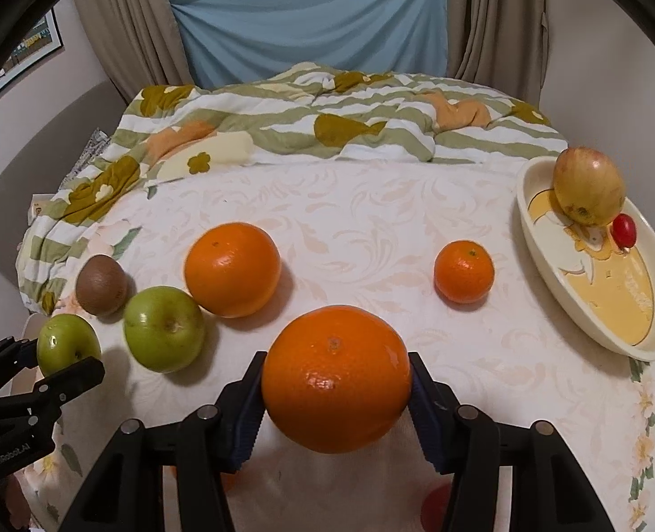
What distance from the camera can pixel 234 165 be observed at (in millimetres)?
612

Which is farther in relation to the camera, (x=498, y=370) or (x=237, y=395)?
(x=498, y=370)

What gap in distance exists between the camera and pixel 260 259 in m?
0.145

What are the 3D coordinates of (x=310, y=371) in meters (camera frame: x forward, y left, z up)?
(0.082, 0.006, -0.033)

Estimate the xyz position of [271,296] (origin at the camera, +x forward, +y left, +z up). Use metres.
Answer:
(0.173, 0.035, -0.019)

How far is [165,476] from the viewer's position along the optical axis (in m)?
0.108

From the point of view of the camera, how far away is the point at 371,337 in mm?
90

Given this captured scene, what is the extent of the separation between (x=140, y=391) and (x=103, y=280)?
93 millimetres

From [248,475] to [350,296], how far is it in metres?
0.120

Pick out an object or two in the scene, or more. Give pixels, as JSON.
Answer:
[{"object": "cream bowl", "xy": [559, 261]}, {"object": "yellow-red apple", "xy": [588, 192]}, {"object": "cherry tomato", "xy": [624, 230]}]

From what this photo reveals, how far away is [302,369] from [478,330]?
11.2 cm

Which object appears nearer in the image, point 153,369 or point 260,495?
point 260,495

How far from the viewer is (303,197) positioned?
224 mm

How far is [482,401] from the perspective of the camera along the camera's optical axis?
0.383 feet

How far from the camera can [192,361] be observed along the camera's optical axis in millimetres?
140

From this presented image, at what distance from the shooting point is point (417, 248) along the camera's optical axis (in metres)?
0.180

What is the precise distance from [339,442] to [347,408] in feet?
0.048

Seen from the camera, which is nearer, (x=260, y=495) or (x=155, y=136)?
(x=260, y=495)
